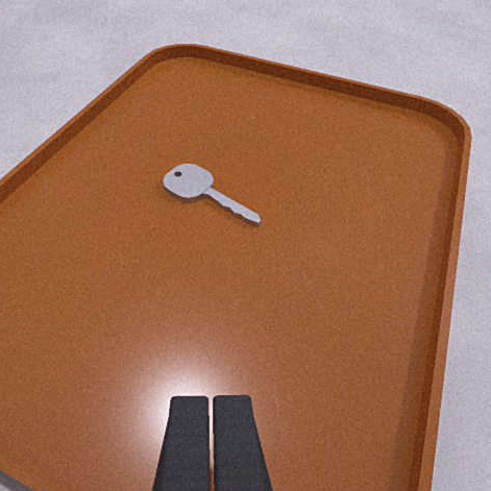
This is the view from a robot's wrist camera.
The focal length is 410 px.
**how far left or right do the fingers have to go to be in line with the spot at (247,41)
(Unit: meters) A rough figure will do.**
Best guess: 0.03 meters right.

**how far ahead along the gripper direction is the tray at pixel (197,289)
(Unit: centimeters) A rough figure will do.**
6 centimeters more.

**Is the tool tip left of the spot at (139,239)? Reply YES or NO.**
NO

